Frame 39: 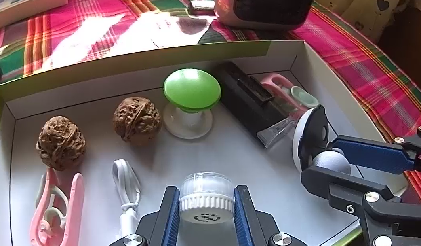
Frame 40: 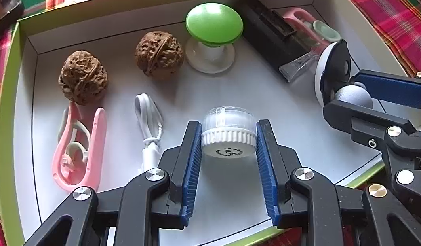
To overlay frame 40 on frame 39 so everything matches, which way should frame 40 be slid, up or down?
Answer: down
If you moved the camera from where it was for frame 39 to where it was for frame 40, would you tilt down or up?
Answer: down
